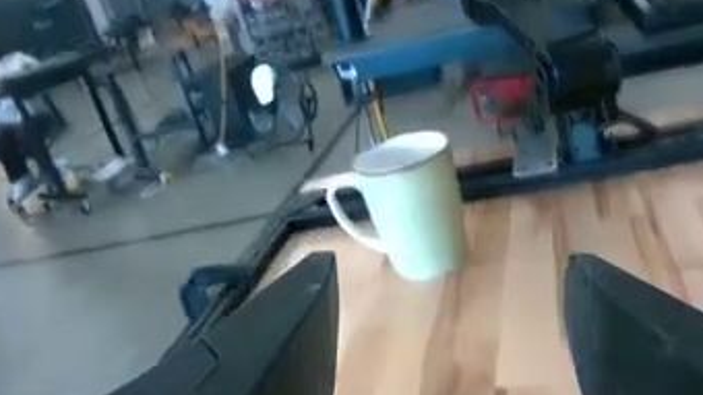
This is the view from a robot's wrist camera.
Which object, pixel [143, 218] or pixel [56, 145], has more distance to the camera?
pixel [56, 145]
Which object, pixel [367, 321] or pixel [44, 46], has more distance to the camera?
pixel [44, 46]
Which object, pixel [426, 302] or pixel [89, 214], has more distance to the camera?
pixel [89, 214]
